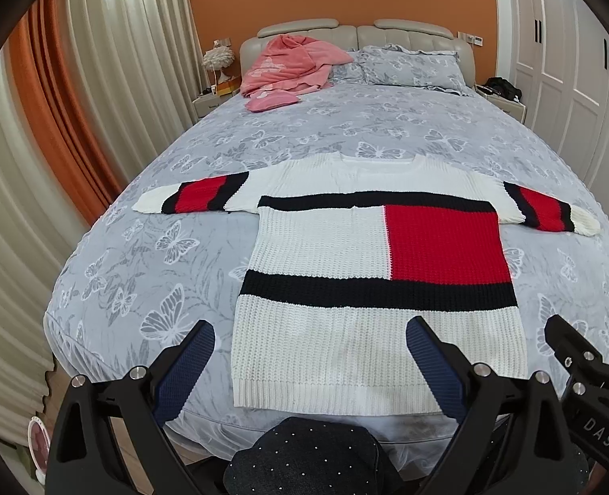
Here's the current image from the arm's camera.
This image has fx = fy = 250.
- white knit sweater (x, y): (330, 245)
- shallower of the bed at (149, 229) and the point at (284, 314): the point at (284, 314)
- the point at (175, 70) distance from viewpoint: 1477 mm
